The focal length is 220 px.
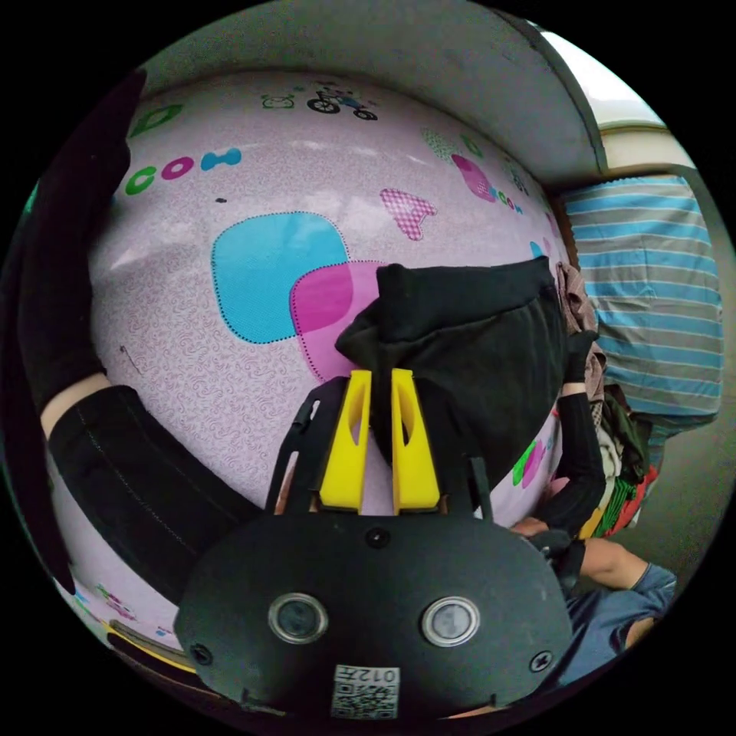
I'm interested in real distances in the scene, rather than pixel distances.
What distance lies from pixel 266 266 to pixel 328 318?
8.2cm

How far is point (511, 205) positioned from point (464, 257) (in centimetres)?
40.0

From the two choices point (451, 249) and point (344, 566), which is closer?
point (344, 566)

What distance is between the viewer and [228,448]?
0.173m

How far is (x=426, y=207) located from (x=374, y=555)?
1.273 ft

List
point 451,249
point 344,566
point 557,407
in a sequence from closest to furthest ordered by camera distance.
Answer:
point 344,566 < point 451,249 < point 557,407

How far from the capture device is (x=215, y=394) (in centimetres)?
16.7

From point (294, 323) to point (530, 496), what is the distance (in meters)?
0.828

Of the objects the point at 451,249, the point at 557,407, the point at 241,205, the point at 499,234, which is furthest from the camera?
the point at 557,407

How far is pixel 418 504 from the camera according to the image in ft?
0.201

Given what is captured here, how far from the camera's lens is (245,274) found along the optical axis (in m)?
0.173

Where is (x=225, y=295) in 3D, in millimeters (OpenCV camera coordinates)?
(-135, -73, 166)

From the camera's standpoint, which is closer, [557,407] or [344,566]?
[344,566]

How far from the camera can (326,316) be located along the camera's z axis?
0.693 ft

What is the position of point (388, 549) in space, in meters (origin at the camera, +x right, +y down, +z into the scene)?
(0.005, 0.044, 0.044)

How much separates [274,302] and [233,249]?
7.1 cm

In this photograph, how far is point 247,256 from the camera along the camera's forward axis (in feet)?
0.562

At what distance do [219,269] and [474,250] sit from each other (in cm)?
38.3

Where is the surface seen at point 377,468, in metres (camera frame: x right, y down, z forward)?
(0.009, 0.115, 0.248)

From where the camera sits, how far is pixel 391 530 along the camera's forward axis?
0.048 m

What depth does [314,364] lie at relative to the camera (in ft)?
0.685

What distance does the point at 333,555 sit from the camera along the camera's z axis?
4.2cm

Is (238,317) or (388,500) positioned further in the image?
(388,500)
